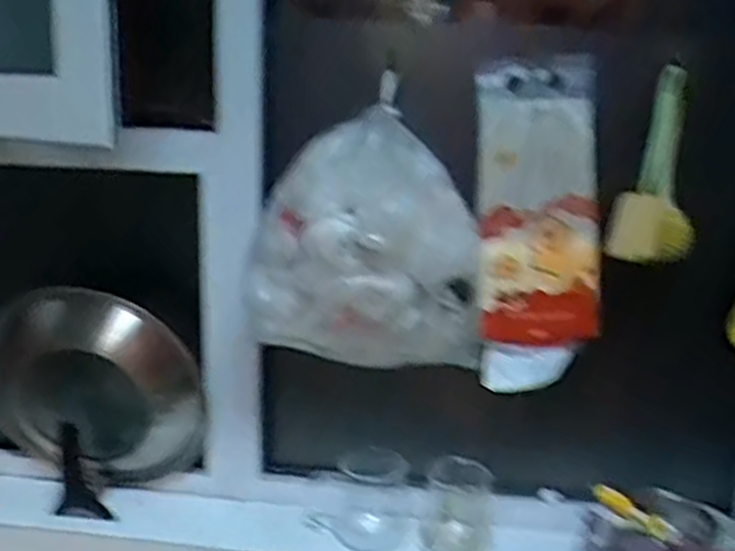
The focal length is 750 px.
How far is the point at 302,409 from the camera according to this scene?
3.689 ft

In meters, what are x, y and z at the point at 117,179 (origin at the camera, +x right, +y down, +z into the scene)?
(-0.322, -0.124, 0.965)

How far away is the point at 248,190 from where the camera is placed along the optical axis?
35.70 inches

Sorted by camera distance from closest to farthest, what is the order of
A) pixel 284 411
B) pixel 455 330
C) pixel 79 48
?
pixel 79 48 < pixel 455 330 < pixel 284 411

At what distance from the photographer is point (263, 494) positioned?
3.195 feet

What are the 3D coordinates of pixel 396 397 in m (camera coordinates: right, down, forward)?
(0.043, 0.181, 1.112)

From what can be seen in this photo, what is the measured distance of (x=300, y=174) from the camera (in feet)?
2.684

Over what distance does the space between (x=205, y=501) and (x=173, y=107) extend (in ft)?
1.642

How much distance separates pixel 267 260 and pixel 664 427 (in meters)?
0.600

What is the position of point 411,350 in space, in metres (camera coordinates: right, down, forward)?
(0.050, 0.084, 0.838)

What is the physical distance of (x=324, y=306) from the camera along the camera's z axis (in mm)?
799

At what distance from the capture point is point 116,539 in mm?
914

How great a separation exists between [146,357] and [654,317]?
2.021 feet

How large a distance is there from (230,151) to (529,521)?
0.597 metres

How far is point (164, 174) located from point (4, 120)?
0.644 ft

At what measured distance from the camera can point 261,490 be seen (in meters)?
0.979

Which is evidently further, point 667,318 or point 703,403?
point 703,403

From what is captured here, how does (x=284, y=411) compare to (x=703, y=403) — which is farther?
(x=284, y=411)

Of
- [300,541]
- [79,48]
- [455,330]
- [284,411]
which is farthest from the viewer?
[284,411]

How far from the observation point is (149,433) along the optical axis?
98.1 centimetres

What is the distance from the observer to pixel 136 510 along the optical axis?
94.6 cm

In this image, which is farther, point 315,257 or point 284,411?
point 284,411

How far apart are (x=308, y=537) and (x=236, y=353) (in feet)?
0.795
